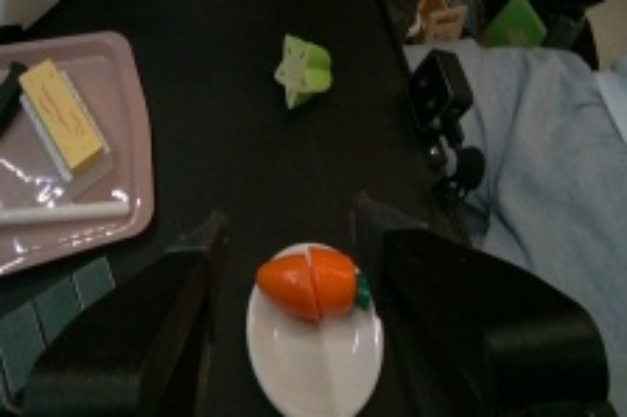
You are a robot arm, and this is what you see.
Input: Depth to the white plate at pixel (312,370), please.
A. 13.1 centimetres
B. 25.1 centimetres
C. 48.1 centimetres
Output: B
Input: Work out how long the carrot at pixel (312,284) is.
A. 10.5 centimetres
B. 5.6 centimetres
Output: B
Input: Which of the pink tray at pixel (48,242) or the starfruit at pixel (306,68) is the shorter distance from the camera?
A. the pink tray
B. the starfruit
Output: A
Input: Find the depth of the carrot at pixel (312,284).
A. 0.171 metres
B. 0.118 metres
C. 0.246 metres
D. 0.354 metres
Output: C
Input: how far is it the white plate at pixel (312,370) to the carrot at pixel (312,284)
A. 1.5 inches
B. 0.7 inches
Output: A
